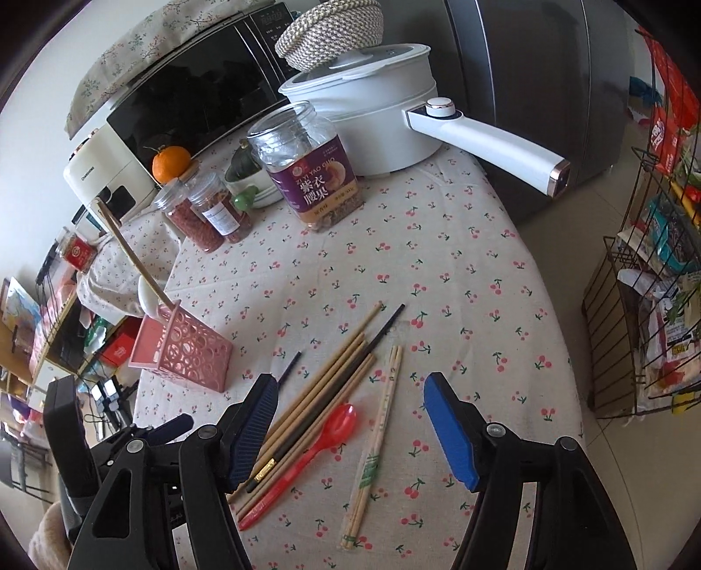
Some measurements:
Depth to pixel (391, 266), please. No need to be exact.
About 0.29 m.
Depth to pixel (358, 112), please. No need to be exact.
About 0.27 m.
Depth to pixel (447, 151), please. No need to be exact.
About 0.36 m.
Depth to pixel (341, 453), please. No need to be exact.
About 0.21 m.
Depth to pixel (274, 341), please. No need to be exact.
About 0.30 m.
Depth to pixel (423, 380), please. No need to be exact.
About 0.22 m.
